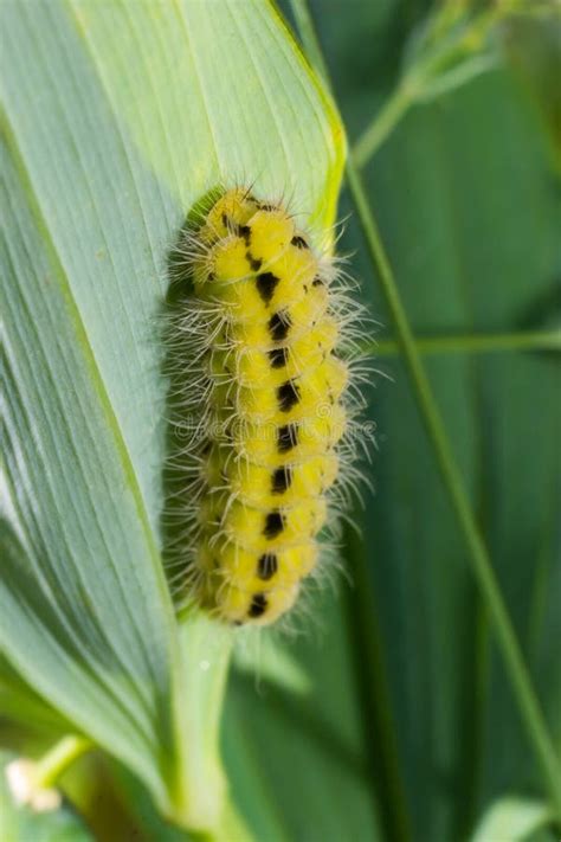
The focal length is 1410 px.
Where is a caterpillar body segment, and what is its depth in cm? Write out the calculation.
Position in the image: (259, 409)
Opposite edges: (252, 622), (263, 203)
Span in pixels = √((263 − 252)² + (622 − 203)²) = 419 px
Physical span ≈ 2.0 cm
Distance = focal length × physical span / span in pixels = 1410 × 2.0 / 419 = 6.7 cm
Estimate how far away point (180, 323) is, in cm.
6.5
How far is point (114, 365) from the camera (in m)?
0.063
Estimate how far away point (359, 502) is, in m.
0.096
